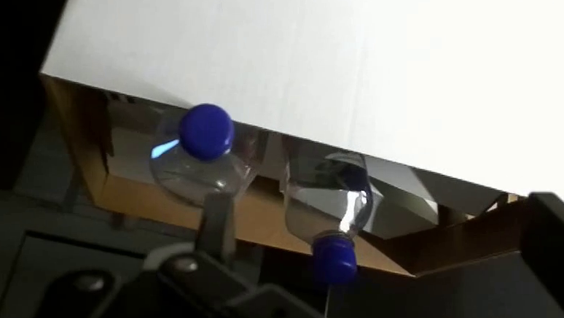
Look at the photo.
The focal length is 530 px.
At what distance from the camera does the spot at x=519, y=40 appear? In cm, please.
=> About 39.6 cm.
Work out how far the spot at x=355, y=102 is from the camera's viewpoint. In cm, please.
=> About 34.0 cm.
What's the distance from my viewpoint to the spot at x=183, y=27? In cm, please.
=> Close to 32.8 cm.
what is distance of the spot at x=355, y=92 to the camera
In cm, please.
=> That's 34.3 cm.
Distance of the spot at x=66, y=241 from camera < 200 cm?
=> No.
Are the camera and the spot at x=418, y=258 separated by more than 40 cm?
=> Yes.
